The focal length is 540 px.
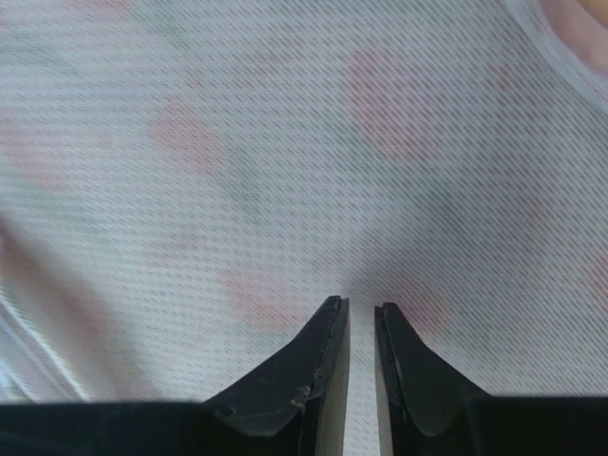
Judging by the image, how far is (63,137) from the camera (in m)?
0.169

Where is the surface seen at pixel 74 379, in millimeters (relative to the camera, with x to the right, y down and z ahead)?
(-81, 54, 197)

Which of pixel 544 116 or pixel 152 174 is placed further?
pixel 152 174

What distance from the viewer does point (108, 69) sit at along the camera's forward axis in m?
0.156

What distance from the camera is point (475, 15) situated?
0.386 feet

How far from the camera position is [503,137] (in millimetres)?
123

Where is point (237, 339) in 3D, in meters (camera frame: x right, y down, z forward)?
(-0.021, 0.036, 0.174)

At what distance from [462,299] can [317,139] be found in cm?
5.7

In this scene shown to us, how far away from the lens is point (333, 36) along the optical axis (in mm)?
131

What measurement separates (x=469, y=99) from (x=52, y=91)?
11.9cm

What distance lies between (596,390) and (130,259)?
0.143 m

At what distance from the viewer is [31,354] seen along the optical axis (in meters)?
0.200

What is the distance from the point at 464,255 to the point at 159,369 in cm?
11.4

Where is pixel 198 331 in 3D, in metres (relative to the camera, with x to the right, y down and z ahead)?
(-0.034, 0.034, 0.179)

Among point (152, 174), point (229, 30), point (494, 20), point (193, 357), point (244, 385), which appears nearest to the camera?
point (244, 385)

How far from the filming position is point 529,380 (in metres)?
0.141

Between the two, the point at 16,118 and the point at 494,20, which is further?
the point at 16,118

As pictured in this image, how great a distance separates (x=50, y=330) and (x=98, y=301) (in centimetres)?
2.3

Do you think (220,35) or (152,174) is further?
(152,174)

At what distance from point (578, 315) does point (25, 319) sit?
0.178m

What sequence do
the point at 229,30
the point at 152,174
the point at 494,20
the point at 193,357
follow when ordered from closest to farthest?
the point at 494,20
the point at 229,30
the point at 152,174
the point at 193,357

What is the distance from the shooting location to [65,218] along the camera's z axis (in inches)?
7.08

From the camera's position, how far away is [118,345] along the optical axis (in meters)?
0.193
